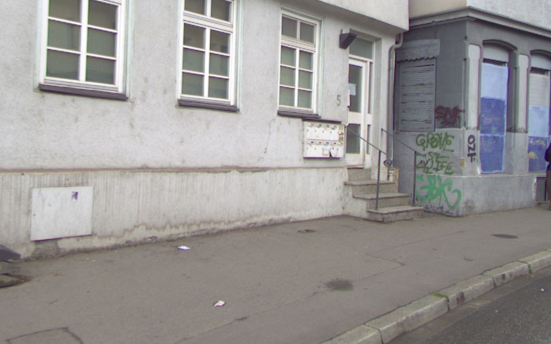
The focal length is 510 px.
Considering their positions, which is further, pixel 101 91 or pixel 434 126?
pixel 434 126

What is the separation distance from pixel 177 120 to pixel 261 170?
1729 mm

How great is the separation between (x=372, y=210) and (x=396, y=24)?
368 cm

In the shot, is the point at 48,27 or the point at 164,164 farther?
the point at 164,164

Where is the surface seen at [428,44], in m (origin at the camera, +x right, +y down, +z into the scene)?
(3.13, -2.58, 11.15)

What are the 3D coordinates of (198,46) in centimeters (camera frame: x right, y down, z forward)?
(-108, -169, 695)

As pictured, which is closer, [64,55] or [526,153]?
[64,55]

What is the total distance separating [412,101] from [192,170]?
21.3 ft

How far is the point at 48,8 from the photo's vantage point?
205 inches

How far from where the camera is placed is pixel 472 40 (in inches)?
416

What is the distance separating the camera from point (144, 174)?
610cm

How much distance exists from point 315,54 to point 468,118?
358 centimetres

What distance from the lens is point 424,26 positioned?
11.2 m

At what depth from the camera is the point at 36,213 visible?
5.02 metres

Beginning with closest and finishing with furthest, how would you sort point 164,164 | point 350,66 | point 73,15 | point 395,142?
point 73,15
point 164,164
point 350,66
point 395,142

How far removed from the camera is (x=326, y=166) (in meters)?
9.12

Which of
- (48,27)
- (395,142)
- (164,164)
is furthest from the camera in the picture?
(395,142)

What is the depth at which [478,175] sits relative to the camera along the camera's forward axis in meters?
10.8

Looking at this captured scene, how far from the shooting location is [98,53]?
5.72 metres

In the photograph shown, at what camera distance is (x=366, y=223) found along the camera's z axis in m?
8.75

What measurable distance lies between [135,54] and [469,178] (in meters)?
7.23

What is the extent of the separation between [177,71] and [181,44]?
0.36 meters

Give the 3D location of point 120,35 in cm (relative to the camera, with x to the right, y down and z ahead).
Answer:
(-190, -162, 597)
